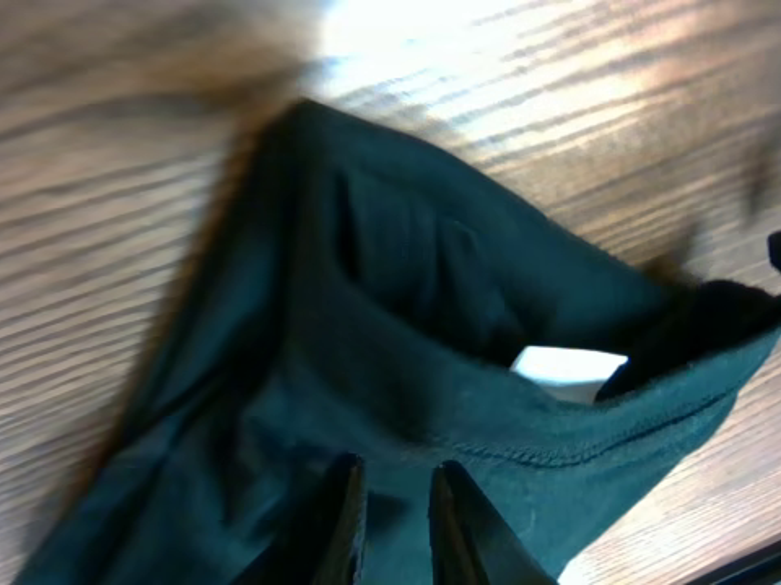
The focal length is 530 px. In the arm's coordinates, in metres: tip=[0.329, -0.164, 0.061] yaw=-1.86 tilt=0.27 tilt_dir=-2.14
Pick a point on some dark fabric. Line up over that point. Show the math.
Dark fabric: pixel (388, 277)
Spot straight below the gripper: (345, 316)
Offset right in the image ≈ 0.014 m
Offset up in the image ≈ 0.006 m
Image right, in the arm's axes = (cos(yaw), sin(yaw)) = (cos(-1.86), sin(-1.86)) = (-0.285, -0.958)
Image up, in the arm's axes = (-sin(yaw), cos(yaw)) = (0.958, -0.285)
Move = offset right · image right + offset up · image up = 0.014 · (-0.285, -0.958) + 0.006 · (0.958, -0.285) = (0.002, -0.015) m
Target = tip + move = (0.329, -0.164) + (0.002, -0.015) = (0.331, -0.179) m
Length of the move = √(0.002² + (-0.015)²) = 0.015 m
Lined up before the move (within 0.02 m)? 0.015 < 0.02, so yes
